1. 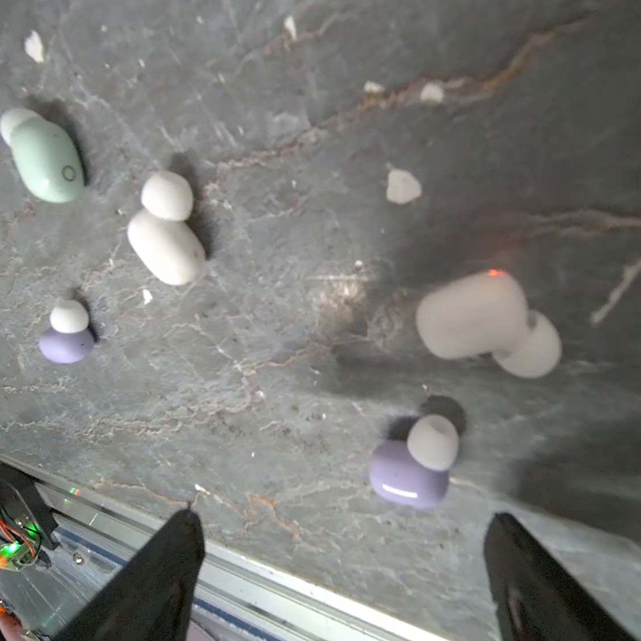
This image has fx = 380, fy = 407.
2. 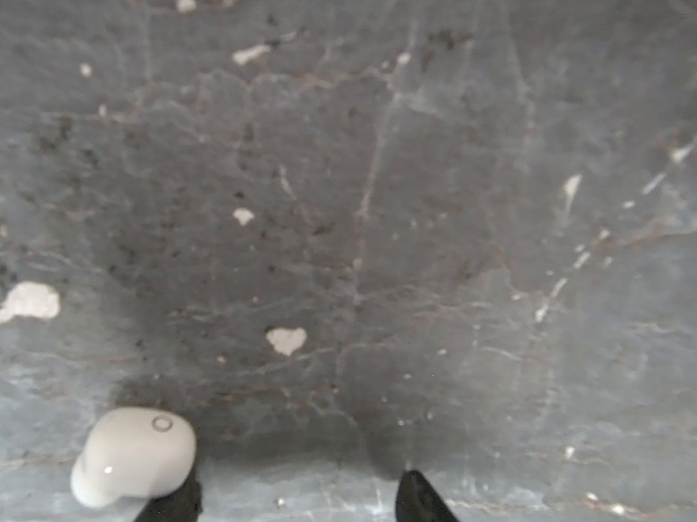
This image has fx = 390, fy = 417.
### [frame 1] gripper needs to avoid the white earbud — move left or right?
Left.

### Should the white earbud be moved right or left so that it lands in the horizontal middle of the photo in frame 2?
Right.

